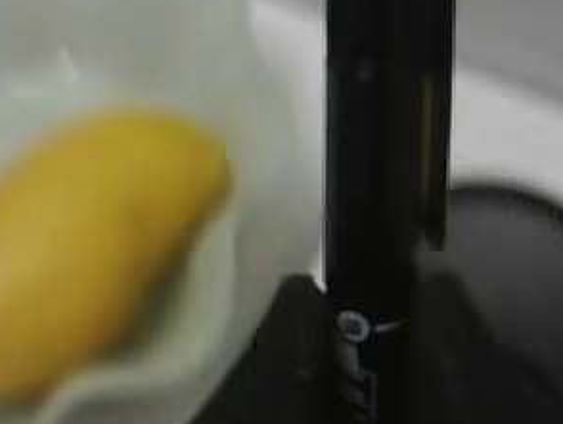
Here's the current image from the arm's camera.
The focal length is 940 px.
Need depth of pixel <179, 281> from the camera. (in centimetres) Around 35.2 centimetres.
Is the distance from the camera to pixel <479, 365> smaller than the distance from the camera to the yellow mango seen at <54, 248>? Yep.
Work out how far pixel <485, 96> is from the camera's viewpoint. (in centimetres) It's about 37.6 centimetres away.
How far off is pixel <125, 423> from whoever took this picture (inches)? That's 12.7 inches.
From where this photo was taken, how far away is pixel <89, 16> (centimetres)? Pixel <89, 16> sits about 39.3 centimetres away.
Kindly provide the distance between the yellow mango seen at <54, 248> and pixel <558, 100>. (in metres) Approximately 0.195 metres.
